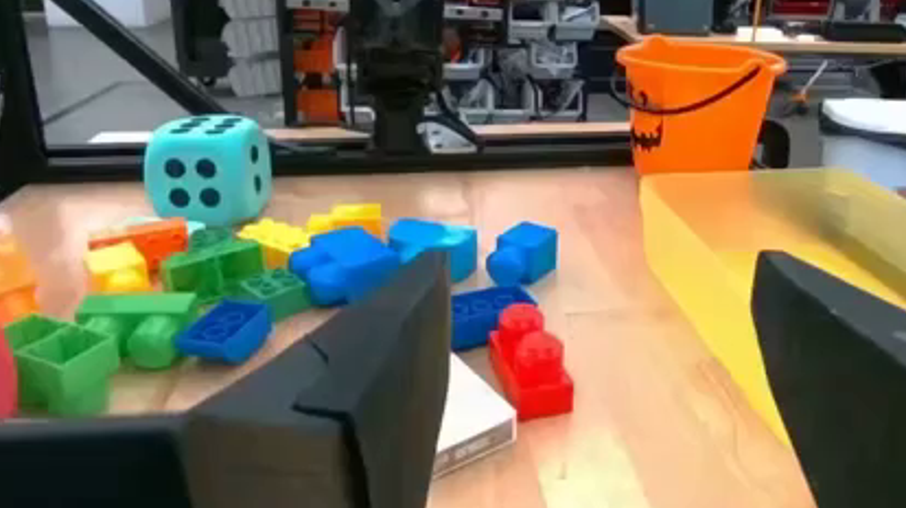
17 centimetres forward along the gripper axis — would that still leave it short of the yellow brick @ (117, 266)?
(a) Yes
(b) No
(a) Yes
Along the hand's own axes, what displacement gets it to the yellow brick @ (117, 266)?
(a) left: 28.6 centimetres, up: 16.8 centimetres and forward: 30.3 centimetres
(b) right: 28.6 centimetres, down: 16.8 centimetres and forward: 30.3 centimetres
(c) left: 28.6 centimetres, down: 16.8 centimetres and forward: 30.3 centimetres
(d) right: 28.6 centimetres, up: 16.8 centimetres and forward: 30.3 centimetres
(c) left: 28.6 centimetres, down: 16.8 centimetres and forward: 30.3 centimetres
